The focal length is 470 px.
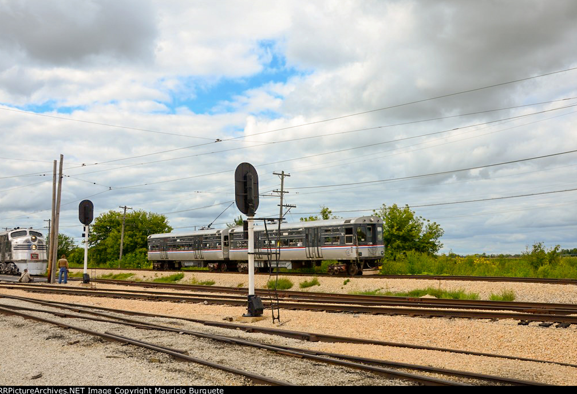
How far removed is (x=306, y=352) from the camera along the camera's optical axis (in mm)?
8317

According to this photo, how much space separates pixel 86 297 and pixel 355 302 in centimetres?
1198

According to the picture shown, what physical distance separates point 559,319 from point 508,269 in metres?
16.1

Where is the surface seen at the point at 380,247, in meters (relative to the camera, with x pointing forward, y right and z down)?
(27.78, 5.46, 3.00)

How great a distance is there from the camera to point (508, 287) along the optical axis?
714 inches

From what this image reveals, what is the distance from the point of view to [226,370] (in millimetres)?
7133

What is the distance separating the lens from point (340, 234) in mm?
27225

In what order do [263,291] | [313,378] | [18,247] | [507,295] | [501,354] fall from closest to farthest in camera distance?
[313,378] < [501,354] < [507,295] < [263,291] < [18,247]

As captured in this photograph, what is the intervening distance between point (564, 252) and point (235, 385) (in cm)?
2637

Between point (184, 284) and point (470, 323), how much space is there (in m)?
20.8

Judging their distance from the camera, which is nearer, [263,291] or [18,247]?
[263,291]

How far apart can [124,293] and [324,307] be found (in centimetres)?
1019

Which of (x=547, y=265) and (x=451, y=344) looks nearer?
(x=451, y=344)

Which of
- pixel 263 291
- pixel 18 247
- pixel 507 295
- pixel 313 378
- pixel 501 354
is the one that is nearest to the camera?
pixel 313 378

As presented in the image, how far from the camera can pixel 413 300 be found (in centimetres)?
1580

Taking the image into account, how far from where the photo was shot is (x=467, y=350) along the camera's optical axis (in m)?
9.10

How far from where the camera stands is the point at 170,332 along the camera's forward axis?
431 inches

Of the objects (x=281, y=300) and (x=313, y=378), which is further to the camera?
(x=281, y=300)

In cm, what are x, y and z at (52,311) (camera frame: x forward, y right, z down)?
(1514, -762, 369)

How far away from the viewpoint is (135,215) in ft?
233

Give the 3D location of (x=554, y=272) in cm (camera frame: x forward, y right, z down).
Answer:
(2301, 1314, 373)

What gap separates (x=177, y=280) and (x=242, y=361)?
79.3 ft

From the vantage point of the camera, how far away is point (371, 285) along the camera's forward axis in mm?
21737
